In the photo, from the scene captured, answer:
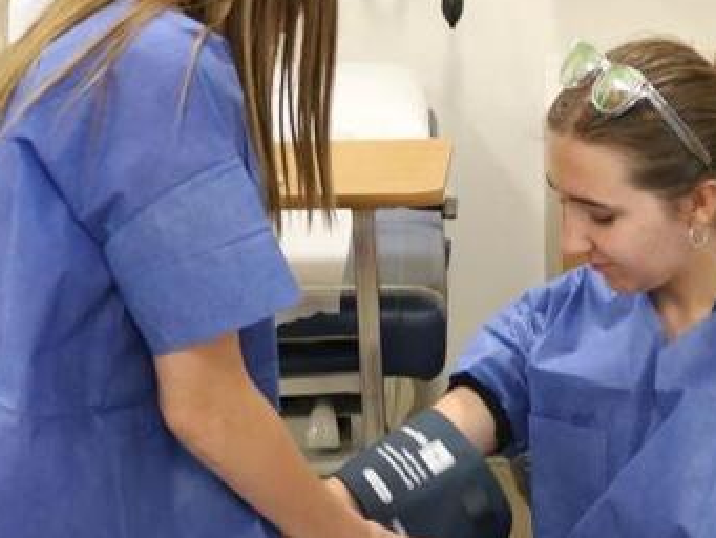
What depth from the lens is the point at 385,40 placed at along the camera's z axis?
3.82 m

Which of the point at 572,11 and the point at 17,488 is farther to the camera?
the point at 572,11

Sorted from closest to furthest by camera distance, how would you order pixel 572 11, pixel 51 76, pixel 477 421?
pixel 51 76 → pixel 477 421 → pixel 572 11

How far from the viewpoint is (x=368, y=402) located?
86.6 inches

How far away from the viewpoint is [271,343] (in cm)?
153

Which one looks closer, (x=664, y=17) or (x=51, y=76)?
(x=51, y=76)

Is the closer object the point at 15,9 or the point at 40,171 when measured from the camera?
the point at 40,171

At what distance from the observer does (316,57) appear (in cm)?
148

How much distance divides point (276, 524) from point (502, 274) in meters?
2.43

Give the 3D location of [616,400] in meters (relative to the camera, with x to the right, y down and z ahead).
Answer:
(0.26, 0.13, 1.82)

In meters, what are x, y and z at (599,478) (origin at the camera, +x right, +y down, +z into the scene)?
(0.24, 0.21, 1.84)

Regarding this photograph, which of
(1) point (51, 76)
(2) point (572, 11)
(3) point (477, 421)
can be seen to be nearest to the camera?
(1) point (51, 76)

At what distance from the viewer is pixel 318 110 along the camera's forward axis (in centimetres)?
152

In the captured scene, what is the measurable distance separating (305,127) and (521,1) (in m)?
2.32

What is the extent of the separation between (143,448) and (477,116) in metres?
2.45

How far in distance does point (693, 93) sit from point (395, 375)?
0.99 metres

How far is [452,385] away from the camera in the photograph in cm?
192

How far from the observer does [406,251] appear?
9.58 ft

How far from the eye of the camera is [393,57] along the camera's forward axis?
12.5 feet

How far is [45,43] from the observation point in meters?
1.43

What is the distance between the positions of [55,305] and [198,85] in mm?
199

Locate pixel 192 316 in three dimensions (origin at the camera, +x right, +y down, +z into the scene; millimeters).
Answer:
(-124, 36, 1390)

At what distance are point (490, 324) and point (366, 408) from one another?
0.32 m
